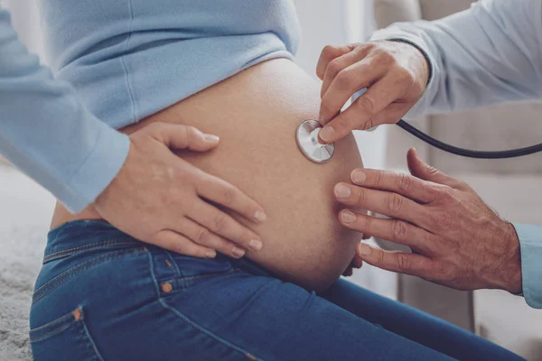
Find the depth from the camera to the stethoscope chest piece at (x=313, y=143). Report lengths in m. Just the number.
0.733
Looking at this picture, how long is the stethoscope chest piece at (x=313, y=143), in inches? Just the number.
1.8
